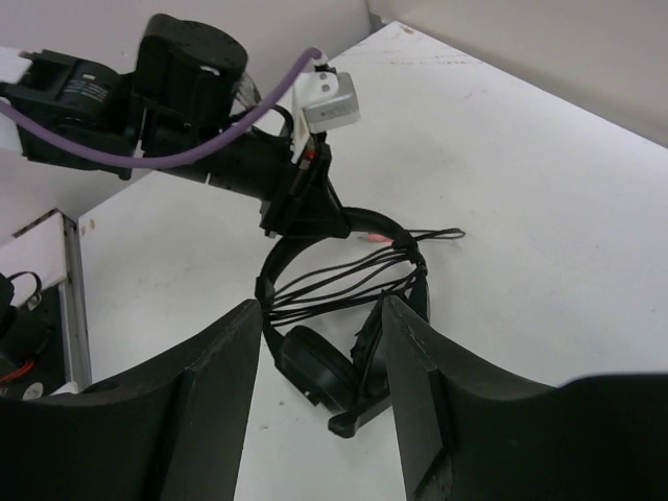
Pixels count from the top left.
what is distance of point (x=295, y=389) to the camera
About 41.4 cm
